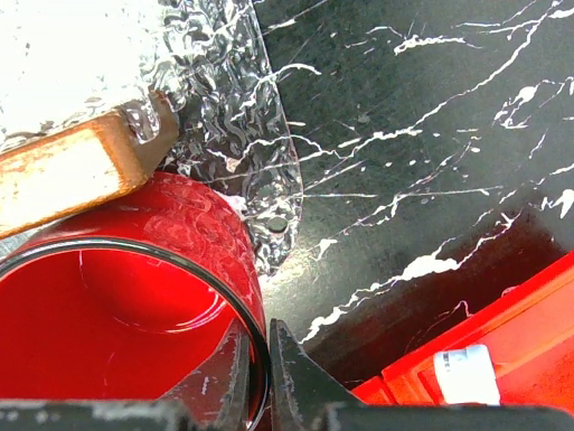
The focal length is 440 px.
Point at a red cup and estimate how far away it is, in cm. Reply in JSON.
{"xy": [106, 325], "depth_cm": 18.7}
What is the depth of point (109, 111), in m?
0.105
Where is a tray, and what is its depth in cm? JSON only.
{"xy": [229, 101], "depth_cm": 17.6}
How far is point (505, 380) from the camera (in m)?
0.251
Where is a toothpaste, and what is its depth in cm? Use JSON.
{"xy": [466, 373], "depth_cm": 17.7}
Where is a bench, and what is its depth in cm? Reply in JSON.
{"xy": [442, 134], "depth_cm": 18.8}
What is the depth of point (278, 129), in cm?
18.2
